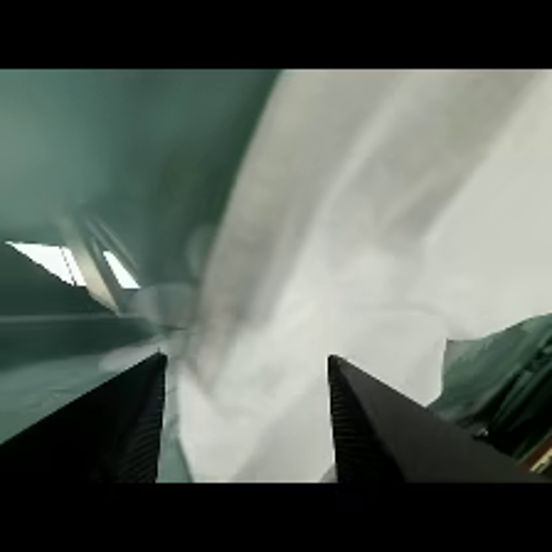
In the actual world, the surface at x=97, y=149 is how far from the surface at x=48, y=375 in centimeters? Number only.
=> 6.8
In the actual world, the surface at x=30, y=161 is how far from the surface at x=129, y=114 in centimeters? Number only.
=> 2.3
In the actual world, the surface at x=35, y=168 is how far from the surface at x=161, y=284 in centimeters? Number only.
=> 5.5
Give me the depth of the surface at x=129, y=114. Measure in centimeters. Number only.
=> 12.6
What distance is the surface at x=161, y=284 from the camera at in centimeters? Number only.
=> 16.6
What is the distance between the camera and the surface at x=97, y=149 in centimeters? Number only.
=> 12.6
